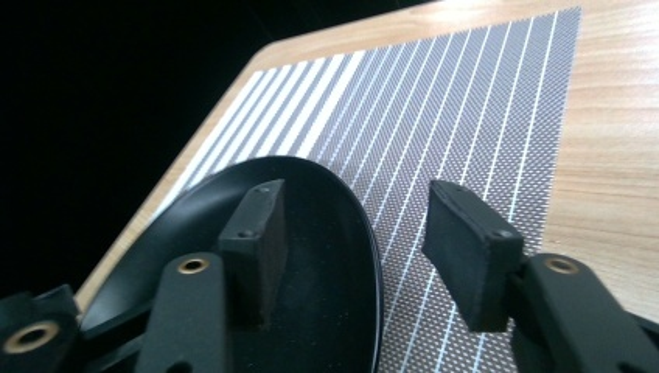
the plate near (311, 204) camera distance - 199 mm.
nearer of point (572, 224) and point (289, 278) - Point (572, 224).
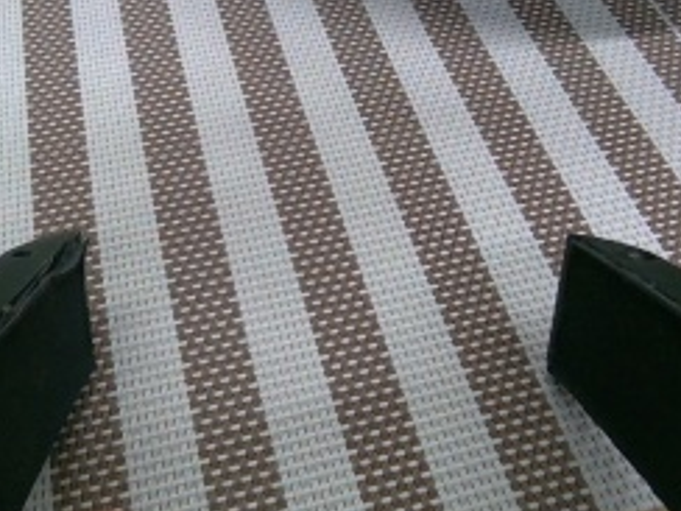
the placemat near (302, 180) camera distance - 119 mm.
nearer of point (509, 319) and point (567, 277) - Point (567, 277).
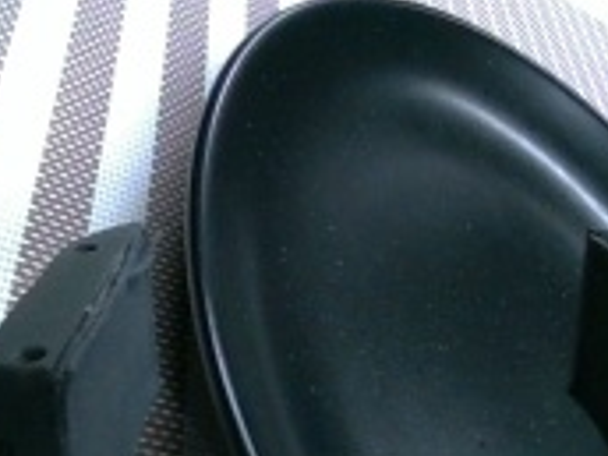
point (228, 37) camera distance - 203 mm.
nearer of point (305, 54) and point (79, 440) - Point (79, 440).
